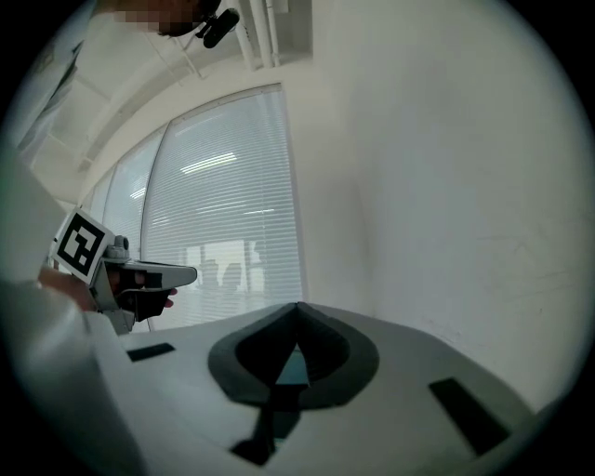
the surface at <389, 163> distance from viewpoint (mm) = 326
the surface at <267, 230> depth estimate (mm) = 604
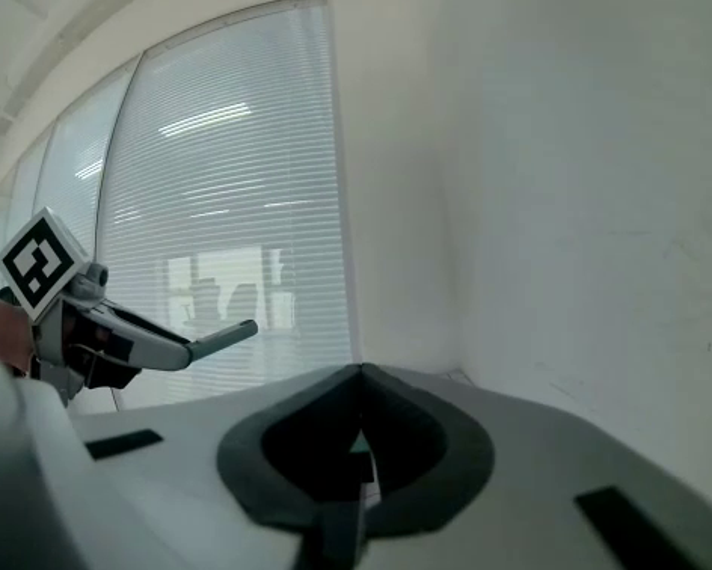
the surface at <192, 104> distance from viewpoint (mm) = 602
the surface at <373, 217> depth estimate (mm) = 579
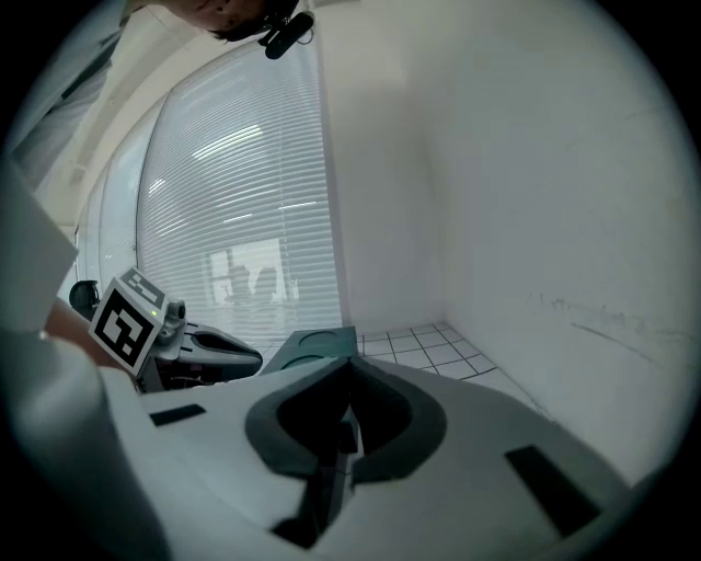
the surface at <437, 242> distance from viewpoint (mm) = 410
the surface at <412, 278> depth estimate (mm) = 424
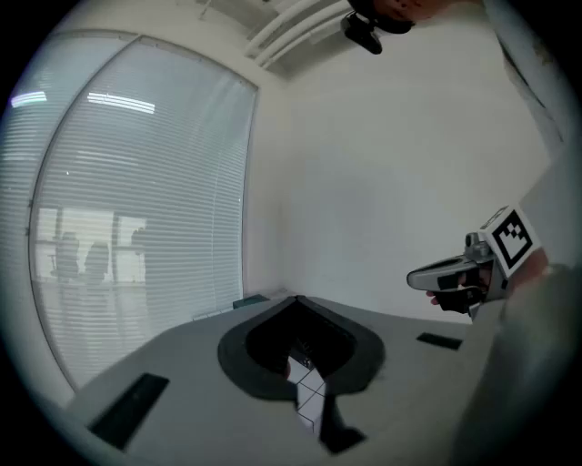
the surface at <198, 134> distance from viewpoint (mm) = 535
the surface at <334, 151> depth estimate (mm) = 708
